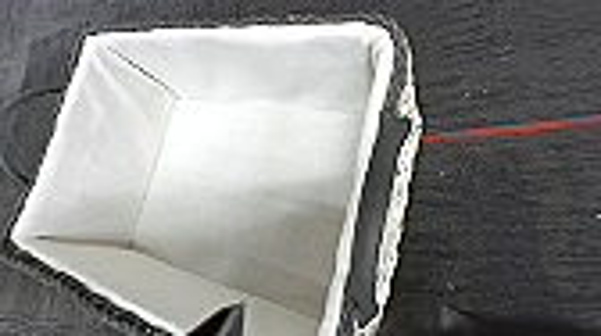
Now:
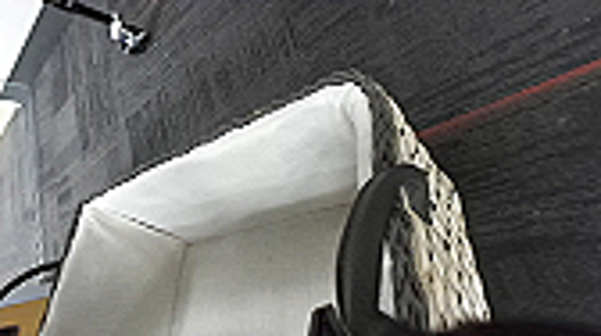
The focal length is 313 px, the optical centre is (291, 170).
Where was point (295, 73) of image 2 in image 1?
hidden
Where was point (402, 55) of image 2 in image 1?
hidden
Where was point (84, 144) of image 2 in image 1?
out of view
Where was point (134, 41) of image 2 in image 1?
out of view
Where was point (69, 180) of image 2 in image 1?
out of view
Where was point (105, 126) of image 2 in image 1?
[4, 41]
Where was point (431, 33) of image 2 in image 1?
hidden
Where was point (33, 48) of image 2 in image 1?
out of view
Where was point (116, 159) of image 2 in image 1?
[2, 80]
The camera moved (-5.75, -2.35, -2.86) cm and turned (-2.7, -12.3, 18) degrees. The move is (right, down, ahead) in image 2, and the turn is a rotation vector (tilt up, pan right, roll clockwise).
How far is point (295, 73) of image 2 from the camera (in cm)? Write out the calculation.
In image 1: hidden, so can't triangulate
Depth ≈ 54.5 cm
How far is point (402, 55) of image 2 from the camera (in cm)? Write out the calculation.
In image 1: hidden, so can't triangulate
Depth ≈ 42.7 cm
